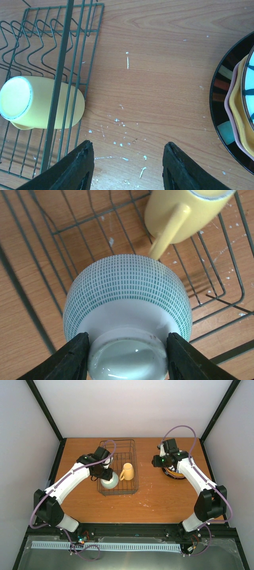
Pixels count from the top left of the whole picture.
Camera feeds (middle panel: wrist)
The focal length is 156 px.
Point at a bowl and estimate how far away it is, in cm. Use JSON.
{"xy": [127, 292], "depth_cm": 9.2}
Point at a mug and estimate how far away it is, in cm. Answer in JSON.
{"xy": [182, 210], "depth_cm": 14.5}
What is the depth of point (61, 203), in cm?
23.4
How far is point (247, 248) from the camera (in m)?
0.265
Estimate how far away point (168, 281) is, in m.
0.103
